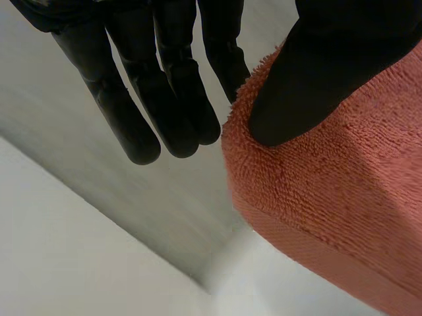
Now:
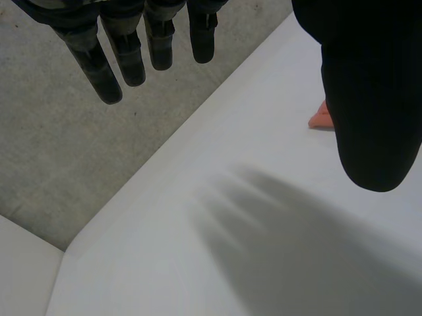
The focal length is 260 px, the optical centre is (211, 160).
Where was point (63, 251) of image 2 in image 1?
[198, 282]
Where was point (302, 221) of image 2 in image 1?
out of view
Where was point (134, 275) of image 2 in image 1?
out of view
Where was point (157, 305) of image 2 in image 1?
out of view
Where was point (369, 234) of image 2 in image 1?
out of view
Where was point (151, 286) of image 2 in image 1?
out of view
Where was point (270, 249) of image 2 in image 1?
out of view
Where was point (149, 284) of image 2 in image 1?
out of view
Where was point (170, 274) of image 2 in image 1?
out of view
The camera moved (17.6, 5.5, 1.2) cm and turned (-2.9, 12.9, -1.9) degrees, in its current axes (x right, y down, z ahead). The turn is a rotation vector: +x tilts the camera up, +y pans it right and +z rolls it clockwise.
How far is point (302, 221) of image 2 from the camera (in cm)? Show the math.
In image 1: out of view, so can't triangulate
Depth by eye ≈ 19.7 cm
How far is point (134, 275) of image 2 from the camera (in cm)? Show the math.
In image 1: out of view, so can't triangulate
Depth by eye ≈ 30.9 cm
